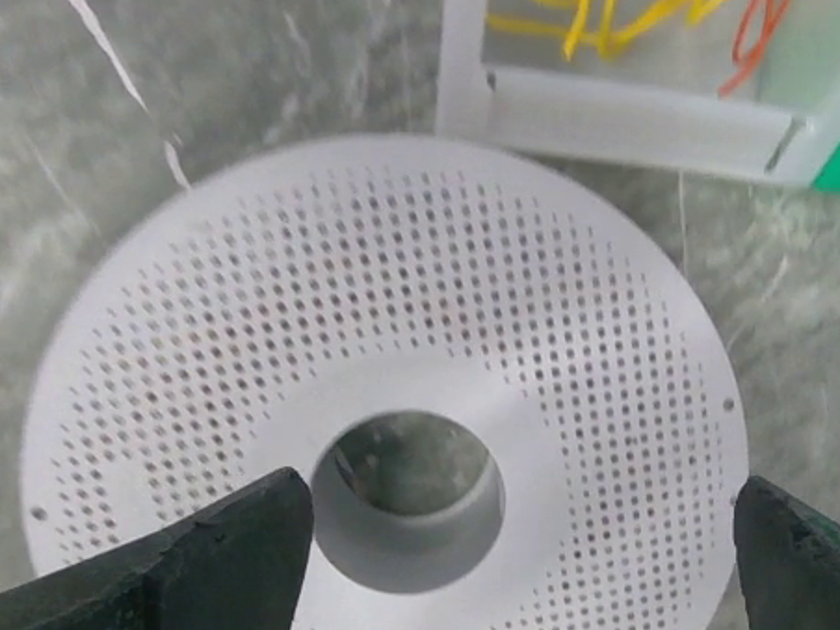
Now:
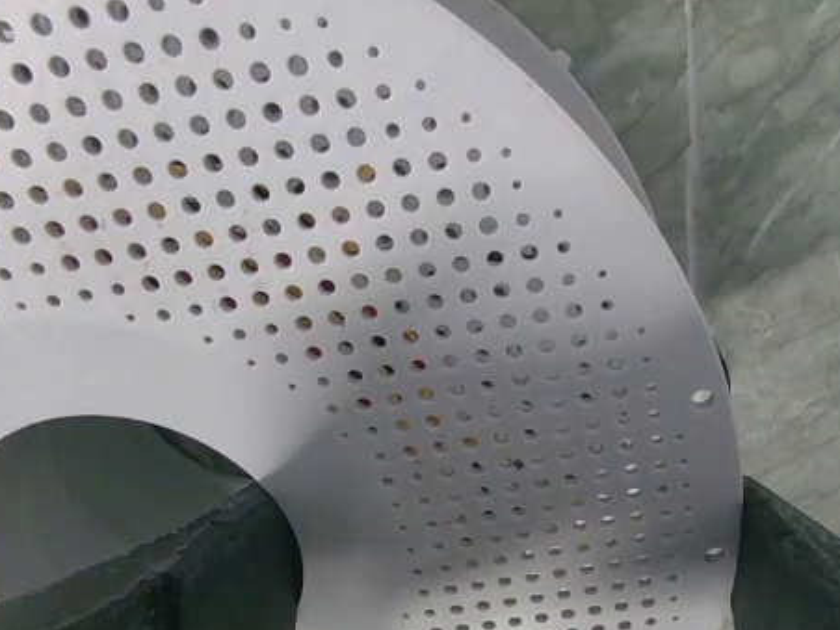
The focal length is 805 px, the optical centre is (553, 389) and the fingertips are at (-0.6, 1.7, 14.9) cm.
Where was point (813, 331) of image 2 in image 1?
[761, 412]
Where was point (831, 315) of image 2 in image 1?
[771, 401]
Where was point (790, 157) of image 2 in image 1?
[741, 305]
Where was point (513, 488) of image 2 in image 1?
[629, 460]
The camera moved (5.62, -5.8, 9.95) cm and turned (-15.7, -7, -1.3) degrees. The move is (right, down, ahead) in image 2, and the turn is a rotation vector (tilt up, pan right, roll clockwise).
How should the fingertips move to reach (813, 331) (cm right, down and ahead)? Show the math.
Same point in image 1: (761, 412)
Lens distortion: small
Without the rotation = (761, 412) rotated by (15.7, 7, 1.3) degrees = (881, 190)
Disparity in y = 190 − 331 = -141 px
Pixels from centre = 190 − 389 = -199 px
Depth = (focal length × move down − pixels from centre × move ahead) / disparity = (805 × (-5.8) − (-199) × 9.95) / (-141) = (-4669 − (-1980.05)) / (-141) = -2688.95 / (-141) = 19.1 cm
Right of the camera = (x − centre x) × depth / focal length = (813 − 553) × 19.1 / 805 = 6.2 cm
Down from the camera = (y − centre y) × depth / focal length = (331 − 389) × 19.1 / 805 = -1.4 cm
From the fingertips = (right, down, depth) − fingertips = (6.2, -1.4, 19.1) − (-0.6, 1.7, 14.9) = (6.8, -3.1, 4.2) cm
Would the fingertips close on that exact spot? no
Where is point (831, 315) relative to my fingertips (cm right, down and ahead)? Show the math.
Same point in image 1: (771, 401)
Lens distortion: small
Without the rotation = (771, 401) rotated by (15.7, 7, 1.3) degrees = (893, 178)
Disparity in y = 178 − 315 = -137 px
Pixels from centre = 178 − 389 = -211 px
Depth = (focal length × move down − pixels from centre × move ahead) / disparity = (805 × (-5.8) − (-211) × 9.95) / (-137) = (-4669 − (-2099.45)) / (-137) = -2569.55 / (-137) = 18.8 cm
Right of the camera = (x − centre x) × depth / focal length = (831 − 553) × 18.8 / 805 = 6.5 cm
Down from the camera = (y − centre y) × depth / focal length = (315 − 389) × 18.8 / 805 = -1.7 cm
From the fingertips = (right, down, depth) − fingertips = (6.5, -1.7, 18.8) − (-0.6, 1.7, 14.9) = (7.1, -3.4, 3.9) cm
Would the fingertips close on that exact spot? no
